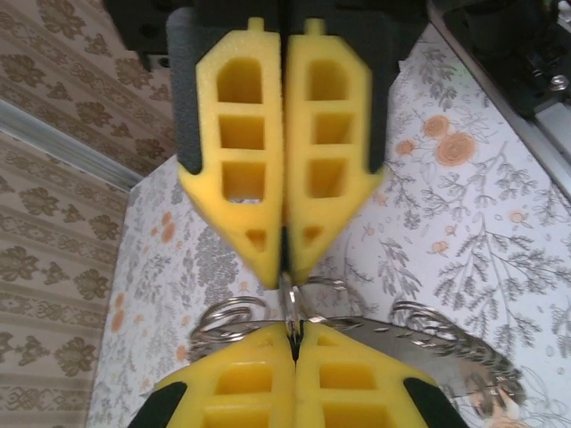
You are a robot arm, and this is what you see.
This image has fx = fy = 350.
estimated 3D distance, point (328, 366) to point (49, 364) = 0.693 m.
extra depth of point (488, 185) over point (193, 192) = 0.238 m.
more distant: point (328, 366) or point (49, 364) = Point (49, 364).
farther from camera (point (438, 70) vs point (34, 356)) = Point (34, 356).
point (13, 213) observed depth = 0.645 m.
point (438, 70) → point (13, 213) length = 0.752 m.
